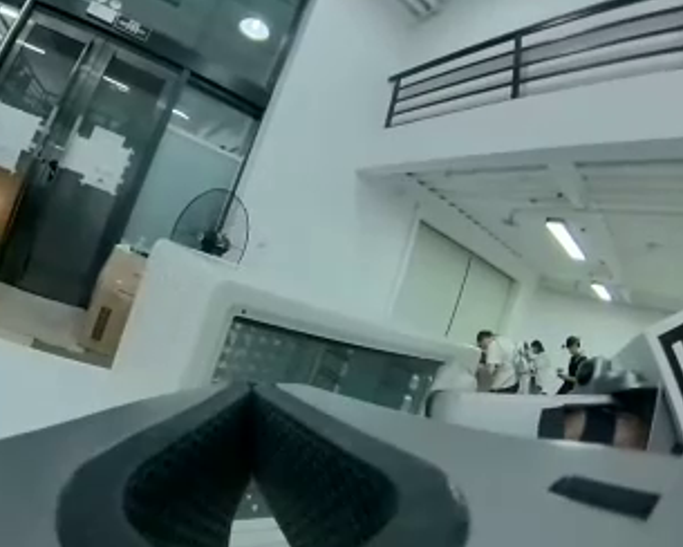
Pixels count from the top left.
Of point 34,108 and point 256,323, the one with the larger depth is point 34,108.
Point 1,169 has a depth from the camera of 1.7 metres.
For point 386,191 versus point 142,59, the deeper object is point 386,191.
